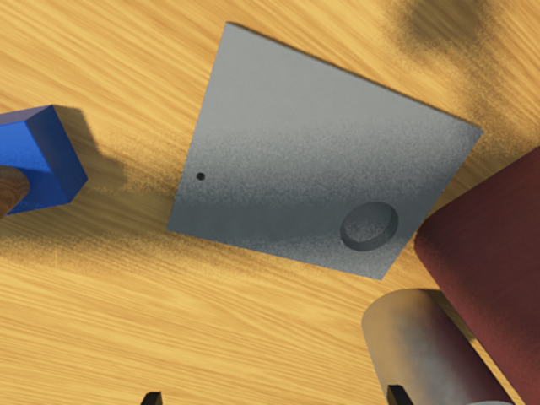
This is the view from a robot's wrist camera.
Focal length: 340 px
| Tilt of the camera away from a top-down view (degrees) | 31 |
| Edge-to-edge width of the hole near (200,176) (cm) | 0.5 |
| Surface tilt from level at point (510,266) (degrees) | 90 |
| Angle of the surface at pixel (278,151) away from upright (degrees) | 90 |
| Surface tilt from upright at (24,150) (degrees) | 90 |
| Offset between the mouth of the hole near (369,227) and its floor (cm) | 1.1 |
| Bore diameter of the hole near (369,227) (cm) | 3.9 |
